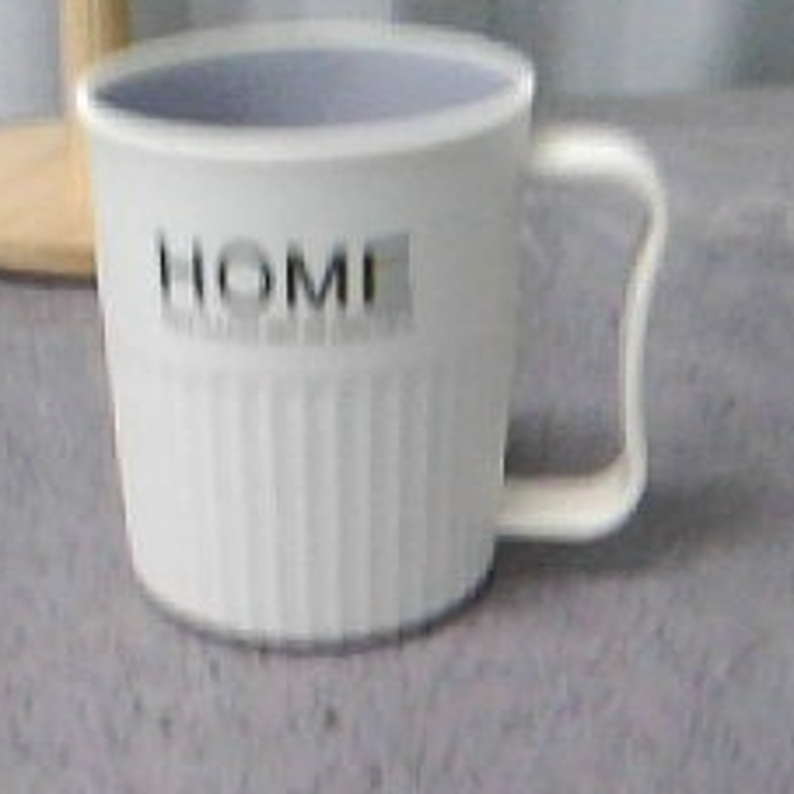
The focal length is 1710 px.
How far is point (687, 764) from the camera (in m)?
0.286
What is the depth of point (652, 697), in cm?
30.5
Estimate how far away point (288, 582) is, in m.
0.313
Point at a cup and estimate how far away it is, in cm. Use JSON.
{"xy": [309, 180], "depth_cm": 26.7}
